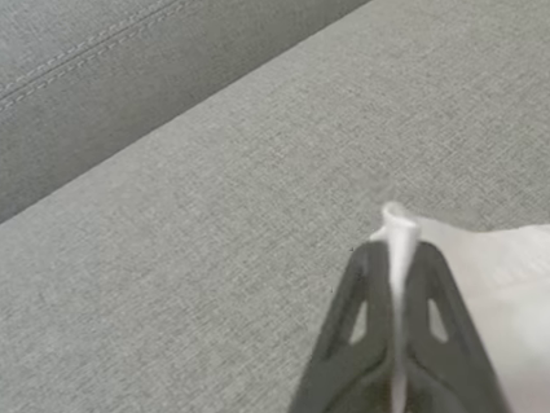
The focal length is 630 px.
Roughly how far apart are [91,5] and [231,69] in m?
0.087

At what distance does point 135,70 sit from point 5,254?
0.165 meters

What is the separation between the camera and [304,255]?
0.682 feet

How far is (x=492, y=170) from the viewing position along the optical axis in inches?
8.13

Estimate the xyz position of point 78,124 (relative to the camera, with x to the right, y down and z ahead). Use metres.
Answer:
(-0.111, -0.047, 0.391)

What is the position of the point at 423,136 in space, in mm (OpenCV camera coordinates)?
(54, -26, 226)

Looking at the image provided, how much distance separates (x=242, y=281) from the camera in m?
0.210

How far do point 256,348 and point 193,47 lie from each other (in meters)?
0.257

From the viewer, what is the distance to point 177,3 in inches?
15.74

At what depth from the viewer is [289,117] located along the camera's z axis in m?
0.263

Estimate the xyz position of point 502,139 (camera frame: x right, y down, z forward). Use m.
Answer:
(0.080, -0.024, 0.214)

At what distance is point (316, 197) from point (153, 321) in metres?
0.067

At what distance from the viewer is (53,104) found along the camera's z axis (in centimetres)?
38.6

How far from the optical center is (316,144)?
0.243 m

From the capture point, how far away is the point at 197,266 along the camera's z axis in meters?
0.221

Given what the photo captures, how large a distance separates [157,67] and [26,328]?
0.211 m

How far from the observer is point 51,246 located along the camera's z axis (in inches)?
10.12
